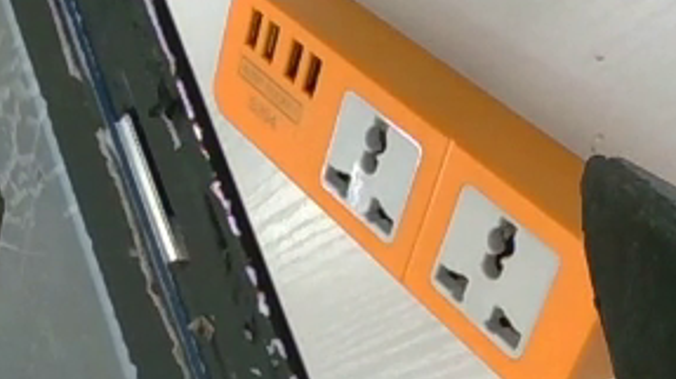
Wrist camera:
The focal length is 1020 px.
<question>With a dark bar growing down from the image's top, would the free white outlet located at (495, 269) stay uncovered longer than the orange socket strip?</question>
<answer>yes</answer>
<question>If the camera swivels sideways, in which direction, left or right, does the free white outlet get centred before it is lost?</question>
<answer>right</answer>
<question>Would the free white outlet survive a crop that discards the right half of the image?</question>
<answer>no</answer>
